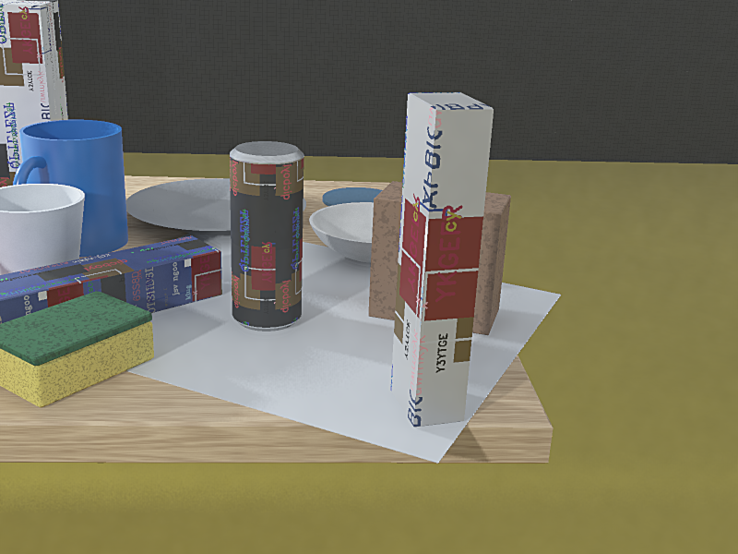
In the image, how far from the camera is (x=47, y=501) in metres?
1.500

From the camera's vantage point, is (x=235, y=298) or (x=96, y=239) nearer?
(x=235, y=298)

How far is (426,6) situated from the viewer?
3666 mm

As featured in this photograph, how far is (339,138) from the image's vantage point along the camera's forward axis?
3.838m

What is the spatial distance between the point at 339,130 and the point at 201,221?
9.853 feet

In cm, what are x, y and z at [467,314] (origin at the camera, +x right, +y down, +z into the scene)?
(5.8, 2.2, 51.7)

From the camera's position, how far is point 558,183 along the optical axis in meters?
3.607

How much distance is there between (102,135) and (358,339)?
1.139ft

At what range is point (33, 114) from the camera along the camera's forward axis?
841 mm

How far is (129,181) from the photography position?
1018mm

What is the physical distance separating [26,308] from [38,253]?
0.069 m

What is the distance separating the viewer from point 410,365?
0.534 metres

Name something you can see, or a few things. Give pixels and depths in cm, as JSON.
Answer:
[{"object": "mug", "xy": [83, 173], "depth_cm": 75.8}, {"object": "cup", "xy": [39, 228], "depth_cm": 65.3}]

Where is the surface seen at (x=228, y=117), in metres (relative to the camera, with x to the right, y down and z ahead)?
(-0.604, -0.684, 3.758)

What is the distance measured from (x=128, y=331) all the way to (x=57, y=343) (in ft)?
0.164

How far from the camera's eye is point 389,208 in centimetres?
65.2

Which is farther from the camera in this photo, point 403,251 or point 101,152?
point 101,152

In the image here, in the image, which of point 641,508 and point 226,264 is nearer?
point 226,264
